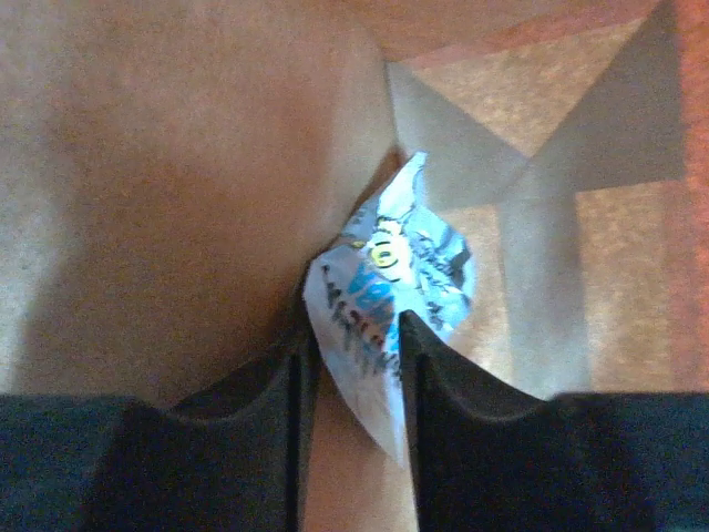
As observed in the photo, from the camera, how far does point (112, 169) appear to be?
0.325ft

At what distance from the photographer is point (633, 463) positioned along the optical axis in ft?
0.10

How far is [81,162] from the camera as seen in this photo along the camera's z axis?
3.70 inches

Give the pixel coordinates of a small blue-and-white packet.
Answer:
(393, 266)

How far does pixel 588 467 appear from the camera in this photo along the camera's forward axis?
3.1cm

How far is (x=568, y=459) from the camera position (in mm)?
31

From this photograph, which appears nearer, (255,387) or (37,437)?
(37,437)

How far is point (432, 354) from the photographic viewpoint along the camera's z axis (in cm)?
10.2

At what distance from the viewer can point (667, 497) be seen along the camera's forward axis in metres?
0.03

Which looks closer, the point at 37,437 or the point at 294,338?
the point at 37,437

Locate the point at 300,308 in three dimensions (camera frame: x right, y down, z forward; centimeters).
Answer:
(-2.0, 1.2, 14.4)

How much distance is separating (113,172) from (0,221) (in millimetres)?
24

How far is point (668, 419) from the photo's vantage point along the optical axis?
33mm

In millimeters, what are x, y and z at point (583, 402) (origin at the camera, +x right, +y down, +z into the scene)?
(18, 11, 35)

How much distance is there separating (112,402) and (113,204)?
0.257 feet

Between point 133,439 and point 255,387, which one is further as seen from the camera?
point 255,387

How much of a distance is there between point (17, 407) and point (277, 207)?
0.11m
